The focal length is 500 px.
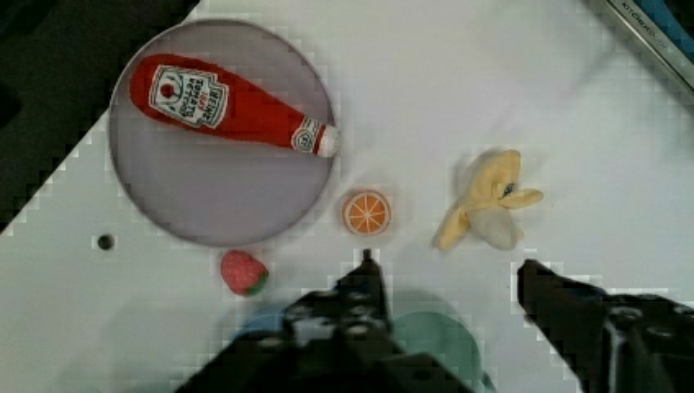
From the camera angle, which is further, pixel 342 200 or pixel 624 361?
pixel 342 200

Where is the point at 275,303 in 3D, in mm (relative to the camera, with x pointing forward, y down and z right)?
(564, 125, -87)

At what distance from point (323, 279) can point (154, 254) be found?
0.191 m

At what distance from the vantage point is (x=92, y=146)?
0.567 metres

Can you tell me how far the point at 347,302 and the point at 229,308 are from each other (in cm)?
46.8

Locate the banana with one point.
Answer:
(486, 203)

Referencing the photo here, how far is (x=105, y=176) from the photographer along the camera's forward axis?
566mm

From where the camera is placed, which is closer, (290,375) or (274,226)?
(290,375)

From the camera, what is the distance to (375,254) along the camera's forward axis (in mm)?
564

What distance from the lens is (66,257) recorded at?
22.13 inches

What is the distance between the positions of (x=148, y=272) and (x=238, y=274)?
0.338 ft

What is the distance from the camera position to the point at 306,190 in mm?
569

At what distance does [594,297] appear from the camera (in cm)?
13.5

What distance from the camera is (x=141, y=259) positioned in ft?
1.848

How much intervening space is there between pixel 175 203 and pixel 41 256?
0.160m

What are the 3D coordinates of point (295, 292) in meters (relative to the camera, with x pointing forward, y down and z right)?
(0.563, 0.112, -0.065)

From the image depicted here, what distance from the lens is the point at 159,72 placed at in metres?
0.509
